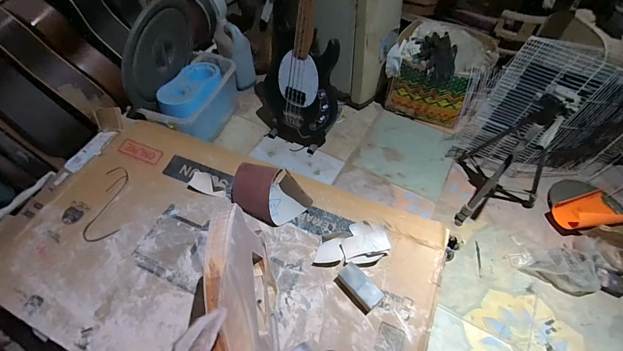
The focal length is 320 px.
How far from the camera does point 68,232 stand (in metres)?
0.747

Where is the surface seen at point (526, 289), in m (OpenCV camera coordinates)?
(0.720, 0.381, 1.069)

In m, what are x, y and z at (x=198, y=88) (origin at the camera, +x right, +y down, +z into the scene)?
(-0.469, -0.359, 1.323)

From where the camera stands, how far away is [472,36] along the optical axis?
1.355 meters

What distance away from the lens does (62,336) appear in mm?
621

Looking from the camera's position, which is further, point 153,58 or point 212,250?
point 153,58

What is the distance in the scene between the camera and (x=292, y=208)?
0.749m

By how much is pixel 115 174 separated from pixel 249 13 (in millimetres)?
1159

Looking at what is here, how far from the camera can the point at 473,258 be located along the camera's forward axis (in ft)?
3.709

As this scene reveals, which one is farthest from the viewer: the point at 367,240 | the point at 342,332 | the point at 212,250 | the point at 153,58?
the point at 153,58

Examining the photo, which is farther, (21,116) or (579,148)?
(579,148)

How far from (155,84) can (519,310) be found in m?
1.515

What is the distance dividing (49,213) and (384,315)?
2.689 feet

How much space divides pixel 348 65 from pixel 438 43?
0.375m

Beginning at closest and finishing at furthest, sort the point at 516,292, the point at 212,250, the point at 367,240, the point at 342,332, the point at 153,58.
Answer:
the point at 212,250
the point at 342,332
the point at 367,240
the point at 516,292
the point at 153,58

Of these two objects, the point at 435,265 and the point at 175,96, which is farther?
the point at 175,96

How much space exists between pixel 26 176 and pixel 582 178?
2213mm

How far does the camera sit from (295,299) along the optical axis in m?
0.646

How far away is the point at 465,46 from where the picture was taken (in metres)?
1.298

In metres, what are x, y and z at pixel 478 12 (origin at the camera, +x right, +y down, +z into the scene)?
(0.747, -0.727, 1.432)

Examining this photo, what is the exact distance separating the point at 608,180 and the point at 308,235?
4.370 feet

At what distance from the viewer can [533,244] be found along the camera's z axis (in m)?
1.174

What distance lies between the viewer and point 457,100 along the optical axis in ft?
4.374
